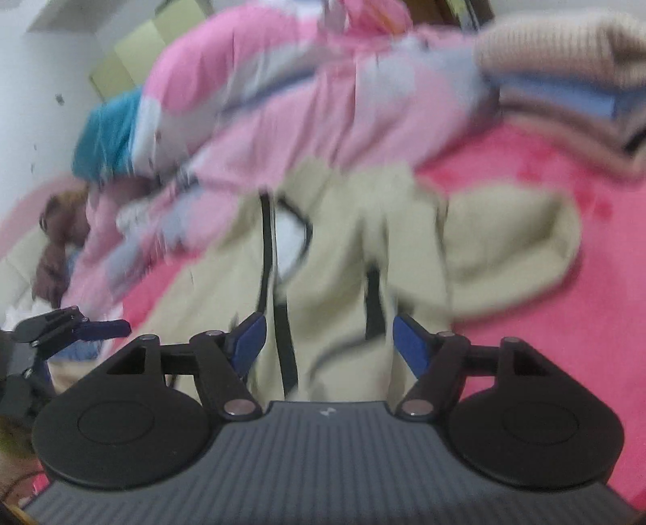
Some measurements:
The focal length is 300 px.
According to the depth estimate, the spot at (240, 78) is 54 cm from the camera.
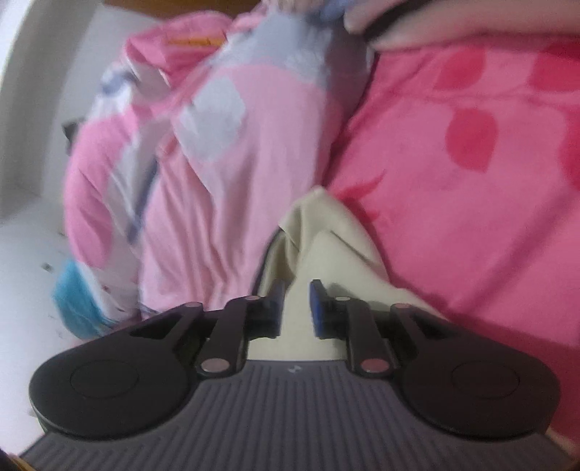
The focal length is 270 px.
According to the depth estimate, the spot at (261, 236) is 31 cm from the camera.
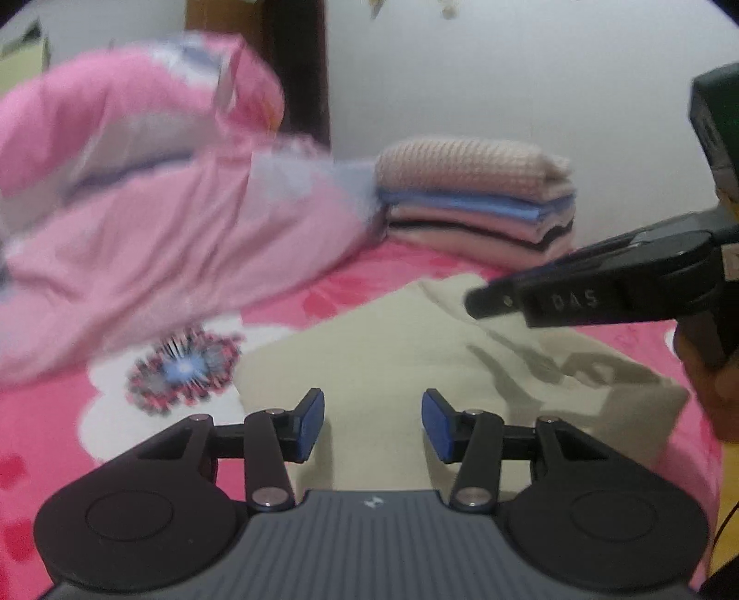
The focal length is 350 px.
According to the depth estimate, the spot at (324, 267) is 47 cm from the camera.
